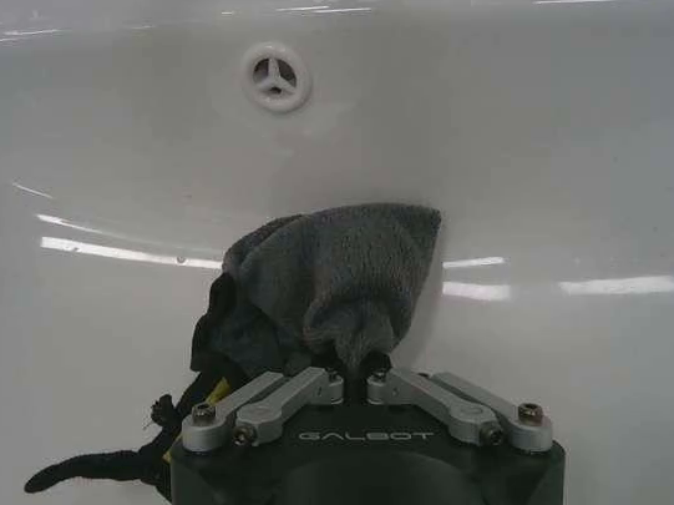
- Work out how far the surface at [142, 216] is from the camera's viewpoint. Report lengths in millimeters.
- 239 millimeters
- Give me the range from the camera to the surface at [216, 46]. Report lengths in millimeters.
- 183 millimeters
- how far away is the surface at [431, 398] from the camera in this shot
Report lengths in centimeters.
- 13.5 centimeters
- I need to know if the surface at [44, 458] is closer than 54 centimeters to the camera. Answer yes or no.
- yes
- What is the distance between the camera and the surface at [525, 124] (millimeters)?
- 178 millimeters
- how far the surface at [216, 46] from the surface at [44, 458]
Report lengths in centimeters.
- 20.3 centimeters
